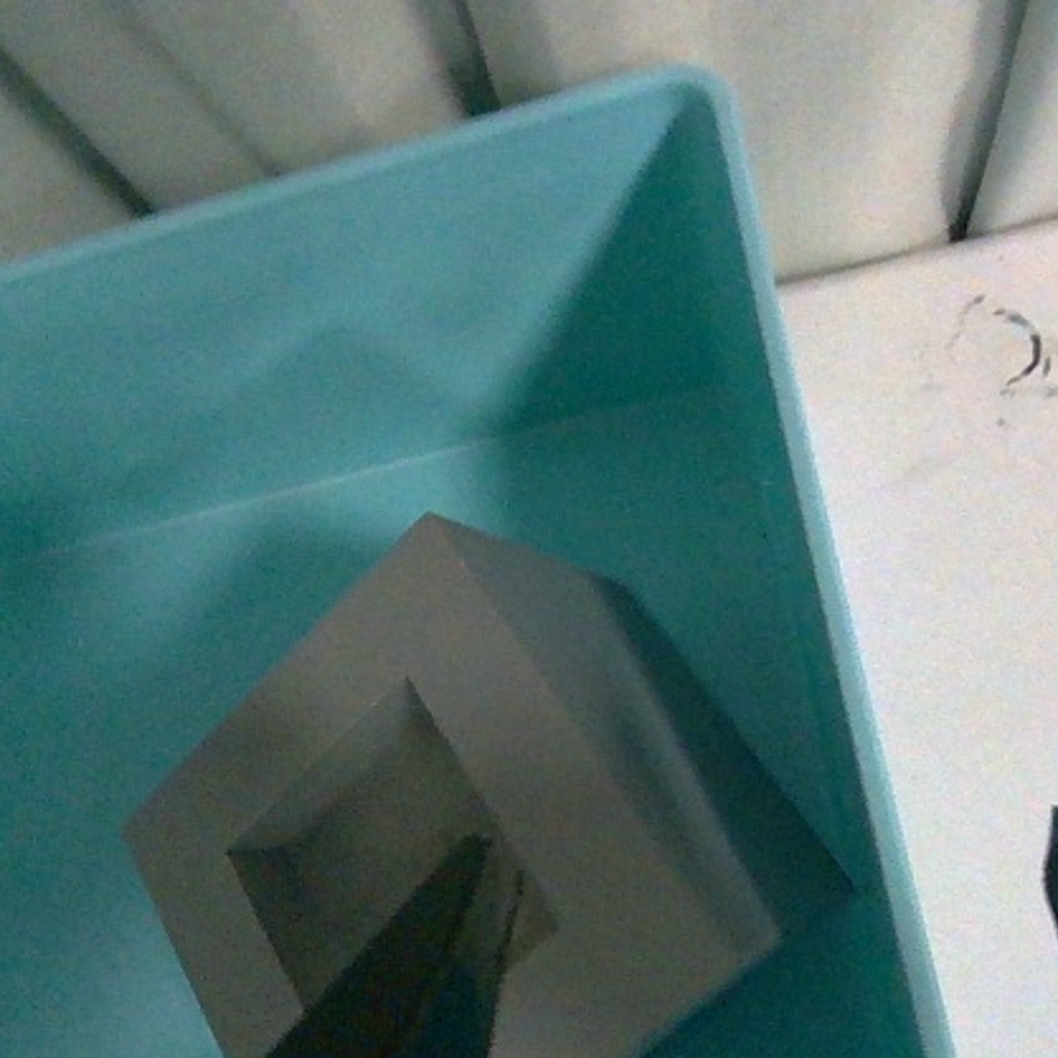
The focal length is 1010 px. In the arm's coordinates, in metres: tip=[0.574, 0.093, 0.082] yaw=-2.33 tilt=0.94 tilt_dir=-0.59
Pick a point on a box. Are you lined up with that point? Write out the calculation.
Box: at (130, 445)
Where the gripper would land if lowered vertically: (800, 930)
Gap right in the picture ≈ -0.175 m
Gap up in the picture ≈ 0.129 m
Picture right, in the arm's axes = (cos(yaw), sin(yaw)) = (cos(-2.33), sin(-2.33)) = (-0.688, -0.725)
Picture up, in the arm's axes = (-sin(yaw), cos(yaw)) = (0.725, -0.688)
Move = gap right · picture right + gap up · picture up = -0.175 · (-0.688, -0.725) + 0.129 · (0.725, -0.688) = (0.214, 0.038) m
New position = tip + move = (0.574, 0.093) + (0.214, 0.038) = (0.788, 0.131) m
Distance to move = √(0.214² + 0.038²) = 0.217 m
Lined up (within 0.02 m)? 0.217 ≥ 0.02, so no
